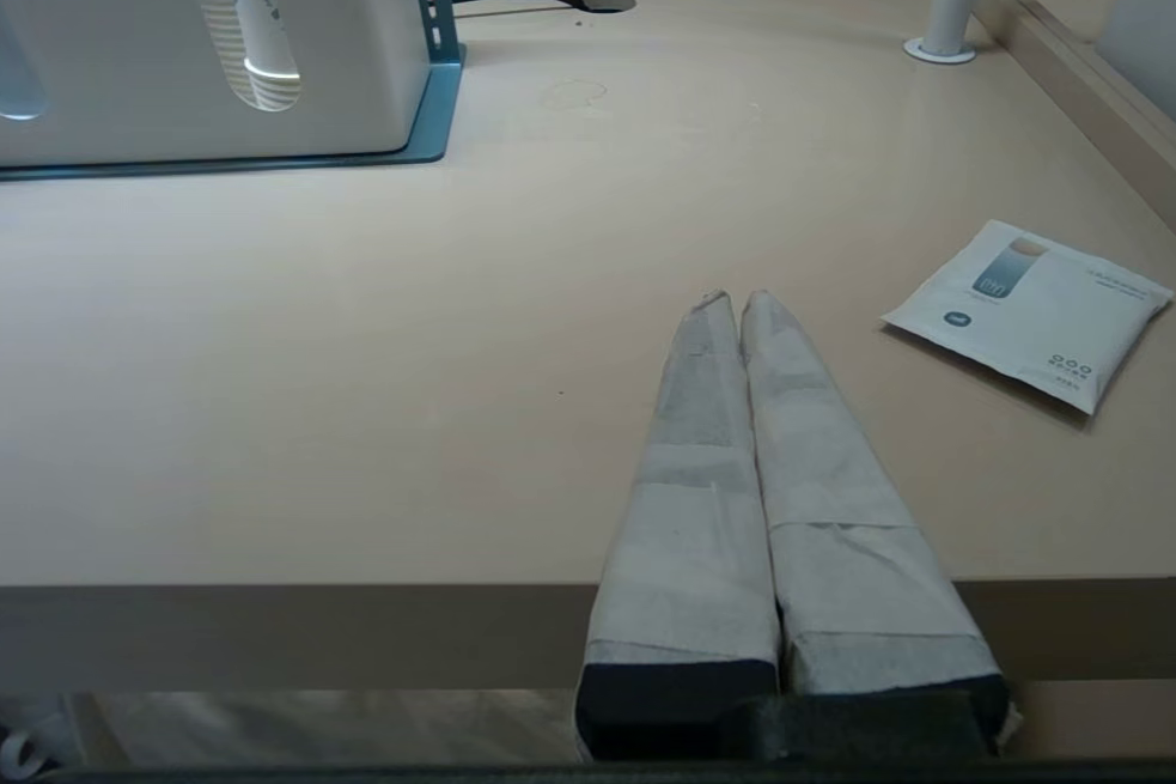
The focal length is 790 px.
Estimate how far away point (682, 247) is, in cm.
42.5
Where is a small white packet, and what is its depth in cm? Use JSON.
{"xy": [1034, 307], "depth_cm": 38.3}
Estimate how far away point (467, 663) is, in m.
0.313
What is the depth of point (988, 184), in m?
0.484
